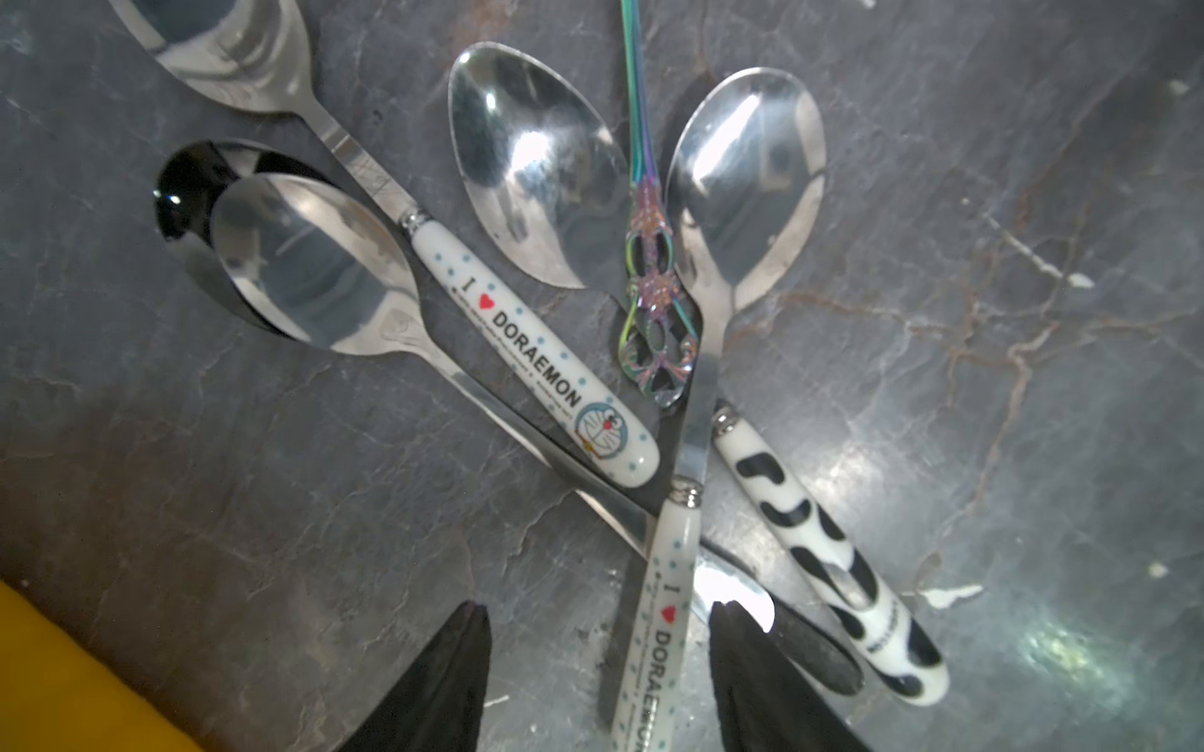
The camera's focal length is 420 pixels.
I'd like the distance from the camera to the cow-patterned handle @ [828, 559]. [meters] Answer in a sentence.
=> The distance between the lens and the cow-patterned handle @ [828, 559] is 0.105 m.
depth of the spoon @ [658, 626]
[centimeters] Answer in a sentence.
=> The depth of the spoon @ [658, 626] is 10.5 cm.
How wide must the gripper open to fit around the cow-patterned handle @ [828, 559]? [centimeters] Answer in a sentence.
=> The cow-patterned handle @ [828, 559] is roughly 1.4 cm across.
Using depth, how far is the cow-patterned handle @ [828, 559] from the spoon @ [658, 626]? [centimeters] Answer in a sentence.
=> The estimated distance from the spoon @ [658, 626] to the cow-patterned handle @ [828, 559] is 4.5 cm.
